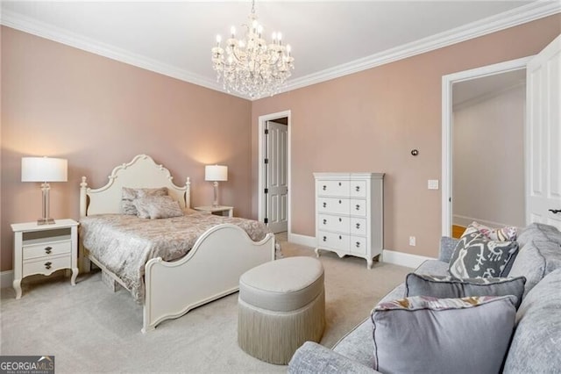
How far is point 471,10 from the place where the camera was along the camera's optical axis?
2621 millimetres

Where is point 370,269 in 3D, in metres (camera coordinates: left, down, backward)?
(-1.13, 1.05, -3.31)

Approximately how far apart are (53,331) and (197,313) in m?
1.02

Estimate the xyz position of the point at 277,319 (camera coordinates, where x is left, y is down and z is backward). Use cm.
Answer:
(2, 81, -162)

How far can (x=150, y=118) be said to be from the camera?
3.81 meters

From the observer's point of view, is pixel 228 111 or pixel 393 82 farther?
pixel 228 111

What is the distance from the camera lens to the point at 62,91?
3068 mm

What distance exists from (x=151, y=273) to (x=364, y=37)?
332 centimetres

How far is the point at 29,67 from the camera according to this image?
2.85m

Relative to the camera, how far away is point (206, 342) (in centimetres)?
183

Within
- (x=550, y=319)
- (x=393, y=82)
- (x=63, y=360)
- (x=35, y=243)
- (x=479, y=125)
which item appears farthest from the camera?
(x=479, y=125)

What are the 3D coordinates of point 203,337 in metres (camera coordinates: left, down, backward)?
(0.55, 1.08, -1.89)

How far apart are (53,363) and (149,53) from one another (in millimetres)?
3484

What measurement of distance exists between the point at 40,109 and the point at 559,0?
5352 mm

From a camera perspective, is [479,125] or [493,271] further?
[479,125]

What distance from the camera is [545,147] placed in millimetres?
2250

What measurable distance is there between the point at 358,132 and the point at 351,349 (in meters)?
3.34

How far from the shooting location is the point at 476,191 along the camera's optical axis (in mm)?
5652

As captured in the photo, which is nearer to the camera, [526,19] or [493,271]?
[493,271]

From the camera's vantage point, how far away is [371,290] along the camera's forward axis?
107 inches

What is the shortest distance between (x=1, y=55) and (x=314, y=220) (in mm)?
4270

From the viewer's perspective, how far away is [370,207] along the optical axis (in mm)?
3340

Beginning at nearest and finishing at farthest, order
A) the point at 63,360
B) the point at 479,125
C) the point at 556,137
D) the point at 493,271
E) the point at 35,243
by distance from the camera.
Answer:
the point at 493,271
the point at 63,360
the point at 556,137
the point at 35,243
the point at 479,125
